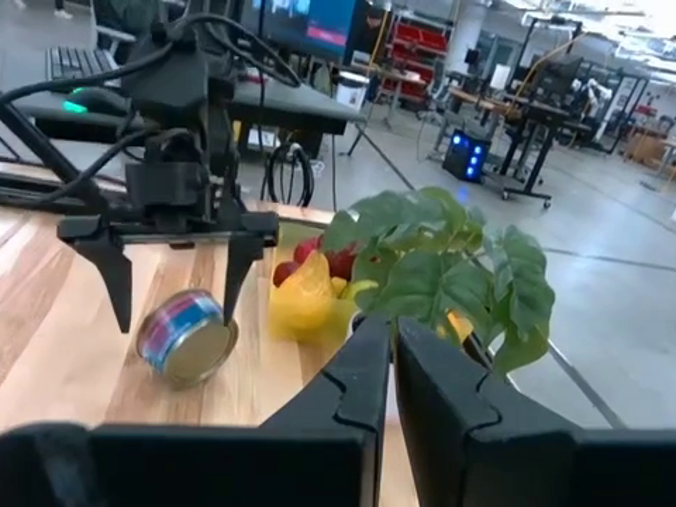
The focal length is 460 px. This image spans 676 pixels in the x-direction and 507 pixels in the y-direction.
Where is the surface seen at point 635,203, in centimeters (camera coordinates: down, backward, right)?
(-63.2, -568.9, 377.2)

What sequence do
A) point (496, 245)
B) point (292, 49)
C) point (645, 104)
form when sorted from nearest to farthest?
point (496, 245)
point (292, 49)
point (645, 104)

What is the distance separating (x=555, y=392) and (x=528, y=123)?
11.241ft

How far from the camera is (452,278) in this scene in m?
0.347

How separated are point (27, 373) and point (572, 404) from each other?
213.9 cm

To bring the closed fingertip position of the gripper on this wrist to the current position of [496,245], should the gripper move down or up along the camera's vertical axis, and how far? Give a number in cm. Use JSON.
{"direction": "up", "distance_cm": 2.5}

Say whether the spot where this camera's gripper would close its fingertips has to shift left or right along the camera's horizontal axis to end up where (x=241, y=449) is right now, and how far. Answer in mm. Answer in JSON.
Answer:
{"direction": "left", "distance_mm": 20}

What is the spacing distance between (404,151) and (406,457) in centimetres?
532.3

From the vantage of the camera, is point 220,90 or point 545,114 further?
point 545,114

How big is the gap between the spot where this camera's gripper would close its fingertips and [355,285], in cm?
44.0

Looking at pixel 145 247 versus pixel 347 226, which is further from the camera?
pixel 145 247

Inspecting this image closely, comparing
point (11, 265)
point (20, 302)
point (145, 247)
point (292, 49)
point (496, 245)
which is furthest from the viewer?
point (292, 49)

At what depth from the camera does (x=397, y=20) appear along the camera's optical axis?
547.8 centimetres

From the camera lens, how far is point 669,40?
5219 millimetres

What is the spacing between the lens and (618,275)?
359.4cm

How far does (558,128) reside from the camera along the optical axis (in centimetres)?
453.8

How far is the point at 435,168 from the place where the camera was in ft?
16.945

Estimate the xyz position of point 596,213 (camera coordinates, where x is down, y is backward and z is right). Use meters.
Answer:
(-0.454, -5.115, 2.932)

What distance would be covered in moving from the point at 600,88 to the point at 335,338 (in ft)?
20.535

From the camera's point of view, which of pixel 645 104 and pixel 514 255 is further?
pixel 645 104

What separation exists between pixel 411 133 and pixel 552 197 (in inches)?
76.28

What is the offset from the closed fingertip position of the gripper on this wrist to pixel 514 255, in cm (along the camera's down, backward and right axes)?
(-1.7, -25.0, 12.7)

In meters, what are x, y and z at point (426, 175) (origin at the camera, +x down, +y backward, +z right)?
(-0.819, -4.799, 0.927)

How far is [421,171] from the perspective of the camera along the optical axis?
4.929 metres

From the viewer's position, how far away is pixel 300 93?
123.9cm

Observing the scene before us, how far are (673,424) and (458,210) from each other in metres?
2.336

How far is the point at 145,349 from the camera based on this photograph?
0.409m
